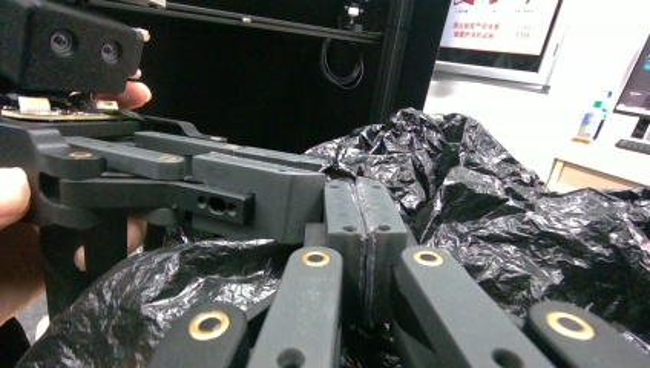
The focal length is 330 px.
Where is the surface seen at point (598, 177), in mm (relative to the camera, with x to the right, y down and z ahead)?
(1021, -25, 1227)

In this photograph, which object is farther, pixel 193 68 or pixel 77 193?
pixel 193 68

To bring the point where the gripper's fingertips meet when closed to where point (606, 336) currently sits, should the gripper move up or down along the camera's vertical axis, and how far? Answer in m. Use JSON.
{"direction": "down", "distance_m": 0.017}

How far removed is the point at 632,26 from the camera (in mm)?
1242

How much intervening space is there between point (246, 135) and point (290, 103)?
0.253 meters

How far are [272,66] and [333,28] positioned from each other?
0.304 meters

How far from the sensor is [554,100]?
1.292 meters

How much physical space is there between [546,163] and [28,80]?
5.227 feet

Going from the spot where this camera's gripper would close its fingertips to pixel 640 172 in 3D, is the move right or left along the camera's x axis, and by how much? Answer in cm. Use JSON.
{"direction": "right", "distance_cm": 105.6}

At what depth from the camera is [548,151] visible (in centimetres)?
133.8

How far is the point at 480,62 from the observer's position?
1490 mm

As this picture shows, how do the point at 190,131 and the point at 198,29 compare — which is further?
the point at 198,29

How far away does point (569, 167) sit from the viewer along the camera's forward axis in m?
1.297

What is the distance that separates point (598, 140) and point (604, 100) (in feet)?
0.683

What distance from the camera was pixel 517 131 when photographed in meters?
1.419

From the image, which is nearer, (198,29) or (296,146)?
(198,29)

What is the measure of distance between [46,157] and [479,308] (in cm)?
12.9

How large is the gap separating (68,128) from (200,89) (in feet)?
4.123

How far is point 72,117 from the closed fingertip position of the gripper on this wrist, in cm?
12.0

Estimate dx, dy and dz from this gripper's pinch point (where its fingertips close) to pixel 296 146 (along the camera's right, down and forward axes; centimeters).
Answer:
(-14.2, -19.0, 152.5)

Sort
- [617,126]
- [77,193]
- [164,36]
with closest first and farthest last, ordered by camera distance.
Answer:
[77,193], [164,36], [617,126]

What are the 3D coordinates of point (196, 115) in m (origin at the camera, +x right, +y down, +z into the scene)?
(-0.500, -0.269, 1.310)

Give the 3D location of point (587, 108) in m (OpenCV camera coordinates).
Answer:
(1.009, -0.290, 1.261)

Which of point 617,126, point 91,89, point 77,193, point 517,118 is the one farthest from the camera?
point 617,126

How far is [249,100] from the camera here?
140.6cm

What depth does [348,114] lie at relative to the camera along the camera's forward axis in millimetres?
1723

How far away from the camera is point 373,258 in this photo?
0.253 ft
